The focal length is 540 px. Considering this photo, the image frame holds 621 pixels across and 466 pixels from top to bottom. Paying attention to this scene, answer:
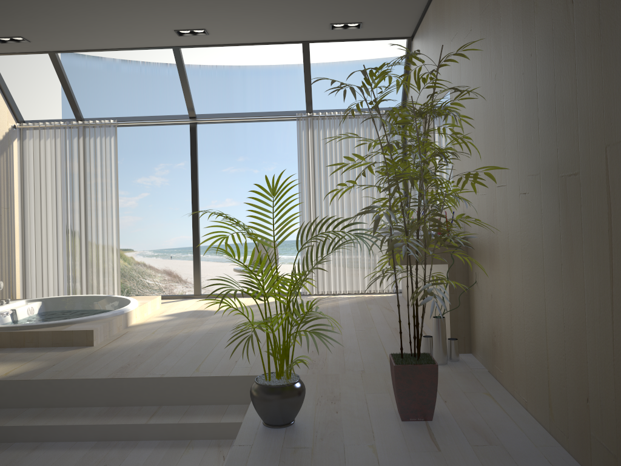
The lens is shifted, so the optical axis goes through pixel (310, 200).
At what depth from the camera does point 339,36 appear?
547cm

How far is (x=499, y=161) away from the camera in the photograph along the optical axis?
2.88 metres

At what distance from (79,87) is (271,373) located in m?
14.3

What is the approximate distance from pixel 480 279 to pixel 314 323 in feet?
5.97

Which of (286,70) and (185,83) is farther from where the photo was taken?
(286,70)

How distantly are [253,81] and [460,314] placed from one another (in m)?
14.0

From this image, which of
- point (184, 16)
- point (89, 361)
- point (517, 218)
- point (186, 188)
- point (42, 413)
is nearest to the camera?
point (517, 218)

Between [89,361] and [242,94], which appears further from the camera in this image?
[242,94]

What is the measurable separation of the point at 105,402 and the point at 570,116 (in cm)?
298

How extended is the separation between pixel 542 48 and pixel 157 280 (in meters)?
15.0

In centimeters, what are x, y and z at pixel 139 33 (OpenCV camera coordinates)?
(-167, -163, 522)

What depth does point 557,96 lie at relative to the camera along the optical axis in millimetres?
2130

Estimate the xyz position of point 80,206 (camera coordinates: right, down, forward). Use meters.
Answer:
(-2.66, 0.07, 6.20)

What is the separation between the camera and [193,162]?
6.30 meters

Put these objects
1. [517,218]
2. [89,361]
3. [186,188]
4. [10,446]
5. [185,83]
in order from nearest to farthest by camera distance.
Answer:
[517,218], [10,446], [89,361], [185,83], [186,188]

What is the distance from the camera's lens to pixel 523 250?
8.38 feet

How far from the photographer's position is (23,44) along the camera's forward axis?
5449mm

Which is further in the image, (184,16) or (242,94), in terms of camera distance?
(242,94)

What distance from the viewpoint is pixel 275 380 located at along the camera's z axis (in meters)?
2.46

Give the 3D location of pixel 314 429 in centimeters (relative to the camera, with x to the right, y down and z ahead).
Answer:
(2, 103, 241)

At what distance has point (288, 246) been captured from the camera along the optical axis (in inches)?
650

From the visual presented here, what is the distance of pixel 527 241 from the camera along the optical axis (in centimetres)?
250

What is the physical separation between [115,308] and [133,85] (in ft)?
37.9
